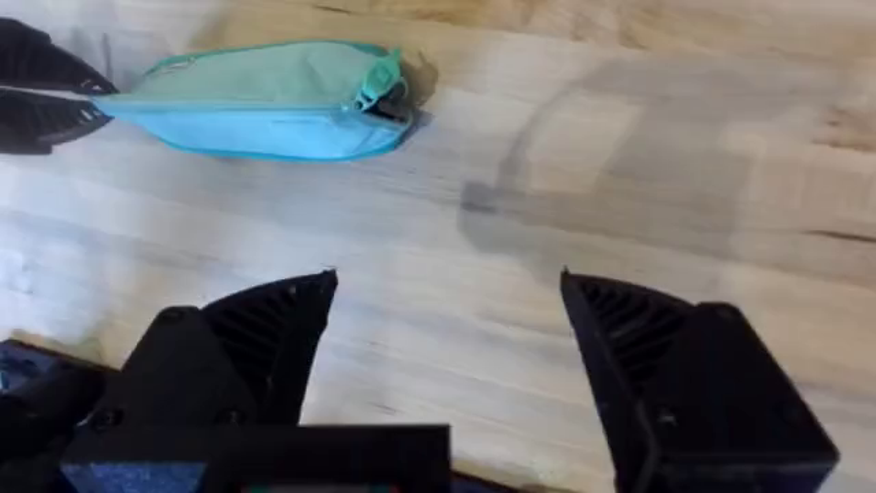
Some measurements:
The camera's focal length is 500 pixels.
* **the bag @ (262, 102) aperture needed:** 8 centimetres
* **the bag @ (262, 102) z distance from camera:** 32 centimetres
